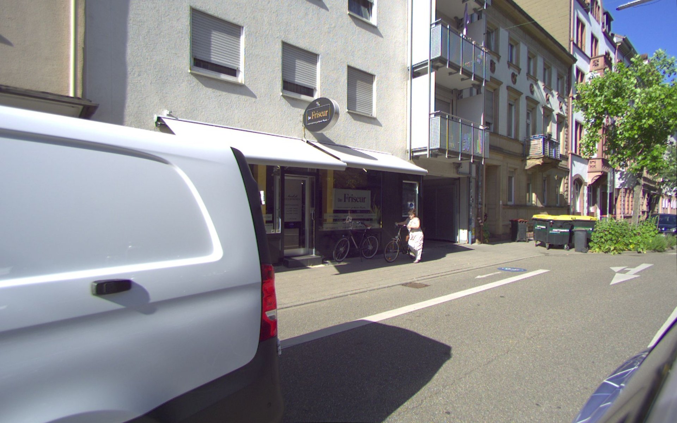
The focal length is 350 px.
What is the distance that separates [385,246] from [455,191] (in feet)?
22.1

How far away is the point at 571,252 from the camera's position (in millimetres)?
13196

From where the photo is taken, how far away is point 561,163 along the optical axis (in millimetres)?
19003

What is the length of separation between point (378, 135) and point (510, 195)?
31.3 feet

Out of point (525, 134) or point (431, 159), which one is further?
point (525, 134)

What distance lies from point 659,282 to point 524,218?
9163mm

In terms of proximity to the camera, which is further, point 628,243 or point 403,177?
point 628,243

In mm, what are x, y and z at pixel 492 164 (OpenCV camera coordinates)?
(7653, -1980, 16898)

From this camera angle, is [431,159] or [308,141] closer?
[308,141]

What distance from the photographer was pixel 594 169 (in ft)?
83.7

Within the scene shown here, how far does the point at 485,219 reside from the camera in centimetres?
1529

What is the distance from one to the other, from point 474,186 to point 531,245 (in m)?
3.30

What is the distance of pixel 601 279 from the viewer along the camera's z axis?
7862mm

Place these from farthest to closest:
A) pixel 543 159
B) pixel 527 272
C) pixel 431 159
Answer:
pixel 543 159 > pixel 431 159 > pixel 527 272

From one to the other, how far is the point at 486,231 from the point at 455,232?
4.28 feet

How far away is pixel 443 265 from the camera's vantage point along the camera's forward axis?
949 centimetres

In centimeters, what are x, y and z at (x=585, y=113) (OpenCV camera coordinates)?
(1200, -432, 1672)

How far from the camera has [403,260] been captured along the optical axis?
10.2m

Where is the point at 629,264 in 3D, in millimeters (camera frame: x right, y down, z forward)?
(8350, 1556, 9892)

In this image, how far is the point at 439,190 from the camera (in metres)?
15.8

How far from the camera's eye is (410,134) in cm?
1182

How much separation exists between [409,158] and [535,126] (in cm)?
1160

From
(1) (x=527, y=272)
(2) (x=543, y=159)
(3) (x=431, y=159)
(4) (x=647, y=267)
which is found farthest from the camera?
(2) (x=543, y=159)
